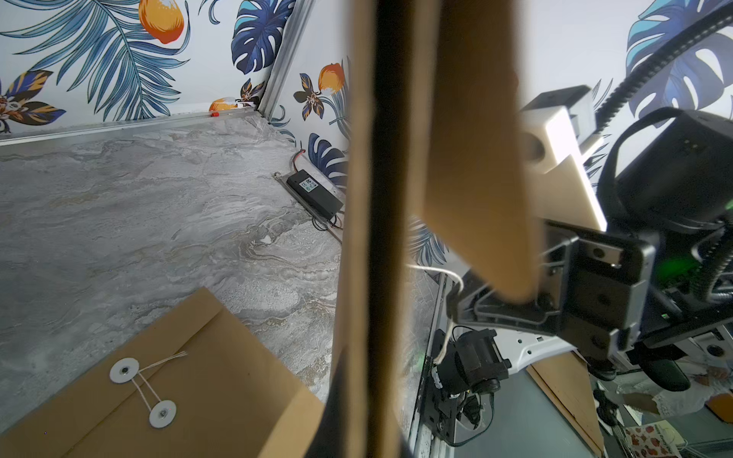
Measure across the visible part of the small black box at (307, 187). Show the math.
Real size: about 13.9 cm
Opposite edges: (292, 174), (336, 212)
Size in the image = sqrt((336 - 292)^2 + (212 - 174)^2) = 58 px
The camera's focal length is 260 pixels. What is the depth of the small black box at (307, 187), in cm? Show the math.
Depth = focal length * real size / size in the image = 260 * 13.9 / 58 = 62.3 cm
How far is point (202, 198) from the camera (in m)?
0.479
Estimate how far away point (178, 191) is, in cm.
45.9
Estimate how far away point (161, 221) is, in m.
0.412
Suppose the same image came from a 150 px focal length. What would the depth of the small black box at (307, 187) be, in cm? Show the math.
Depth = focal length * real size / size in the image = 150 * 13.9 / 58 = 35.9 cm
